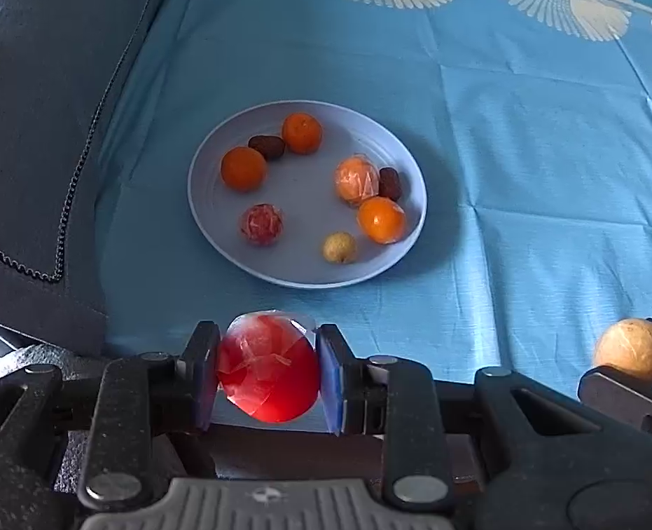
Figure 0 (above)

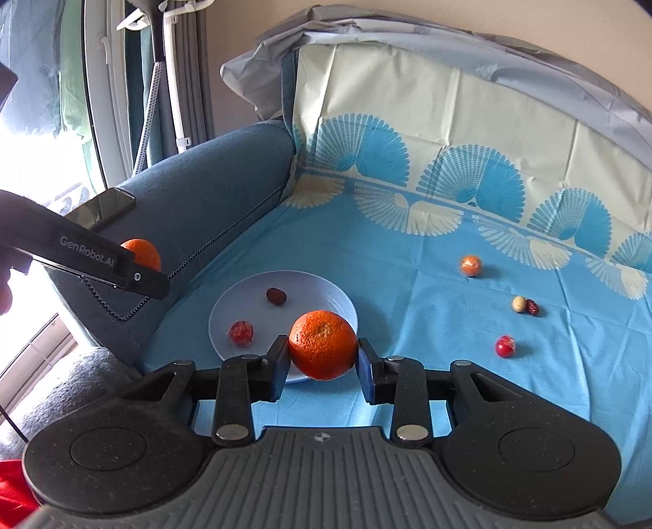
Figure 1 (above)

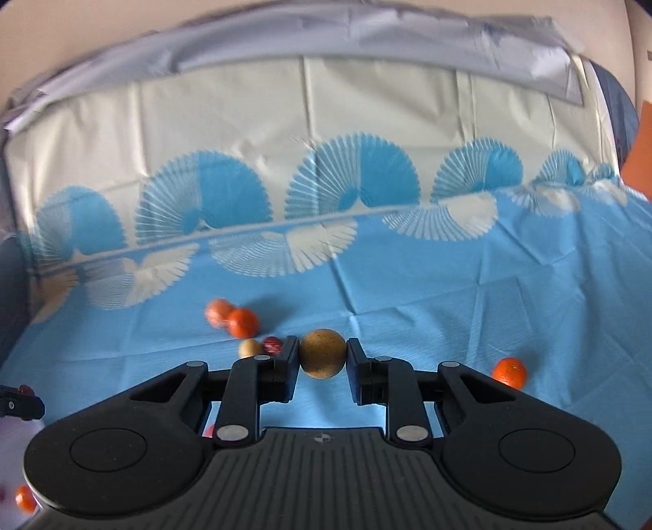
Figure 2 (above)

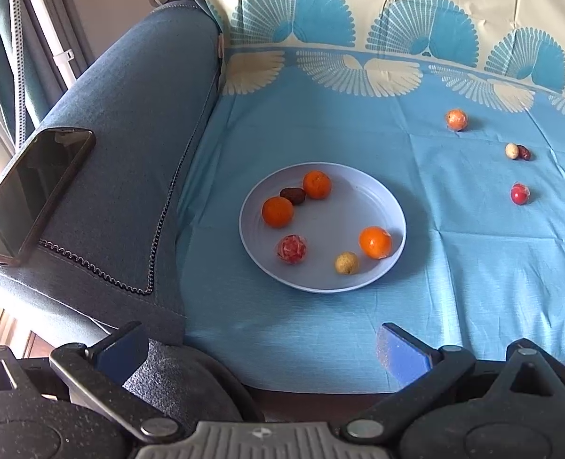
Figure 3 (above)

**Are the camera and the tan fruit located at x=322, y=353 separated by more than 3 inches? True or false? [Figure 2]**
True.

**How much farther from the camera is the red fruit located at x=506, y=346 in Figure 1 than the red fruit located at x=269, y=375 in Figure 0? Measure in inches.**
9.1 inches.

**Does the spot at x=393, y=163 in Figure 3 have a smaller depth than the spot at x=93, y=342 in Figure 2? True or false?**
False.

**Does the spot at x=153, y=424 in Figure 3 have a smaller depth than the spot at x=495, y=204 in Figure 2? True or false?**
True.

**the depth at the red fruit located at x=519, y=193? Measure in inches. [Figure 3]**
17.3 inches.

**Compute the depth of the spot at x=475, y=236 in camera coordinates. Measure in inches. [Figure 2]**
18.8 inches.

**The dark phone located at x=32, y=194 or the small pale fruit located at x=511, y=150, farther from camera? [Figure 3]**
The small pale fruit.

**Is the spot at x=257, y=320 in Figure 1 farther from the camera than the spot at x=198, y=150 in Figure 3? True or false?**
False.

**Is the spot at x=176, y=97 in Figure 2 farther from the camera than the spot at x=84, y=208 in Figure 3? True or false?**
True.

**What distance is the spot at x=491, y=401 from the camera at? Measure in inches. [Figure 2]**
2.8 inches.

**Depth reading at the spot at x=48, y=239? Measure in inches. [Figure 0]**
12.6 inches.

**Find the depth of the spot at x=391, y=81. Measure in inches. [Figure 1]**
23.9 inches.

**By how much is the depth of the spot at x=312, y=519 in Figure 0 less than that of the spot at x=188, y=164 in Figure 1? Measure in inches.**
17.2 inches.

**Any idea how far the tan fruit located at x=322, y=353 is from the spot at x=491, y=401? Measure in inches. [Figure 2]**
2.9 inches.

